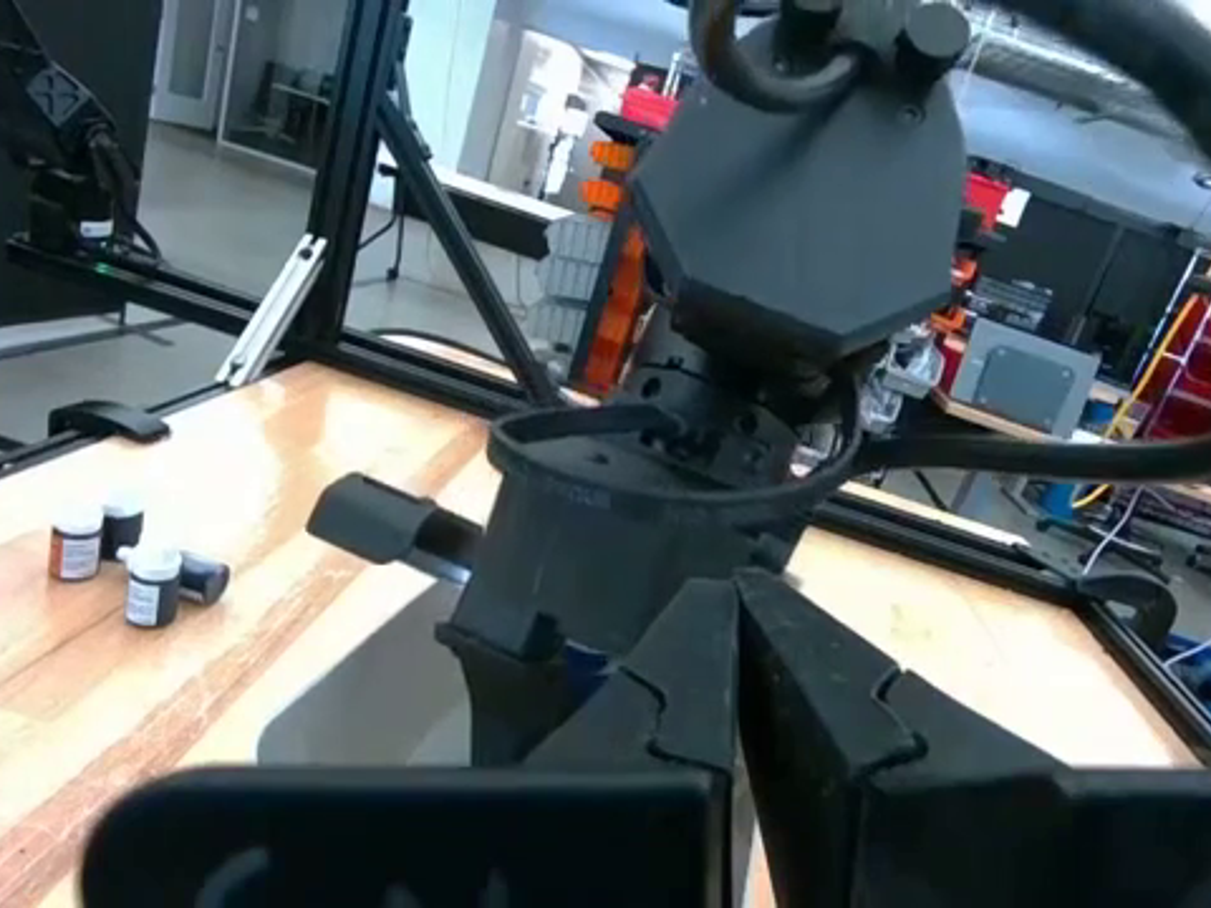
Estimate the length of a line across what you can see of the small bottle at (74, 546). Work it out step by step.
True span ≈ 3.3 cm
Edges: (72, 581), (78, 508)
Apparent span = sqrt((78 - 72)^2 + (581 - 508)^2) = 73 px
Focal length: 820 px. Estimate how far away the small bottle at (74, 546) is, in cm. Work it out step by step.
Distance from the camera = focal length * true span / apparent span = 820 * 3.3 / 73 = 37.1 cm
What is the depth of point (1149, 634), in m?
0.729
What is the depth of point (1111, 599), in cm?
72.3
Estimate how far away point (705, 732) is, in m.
0.064
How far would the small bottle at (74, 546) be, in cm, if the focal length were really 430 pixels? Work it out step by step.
Distance from the camera = focal length * true span / apparent span = 430 * 3.3 / 73 = 19.4 cm
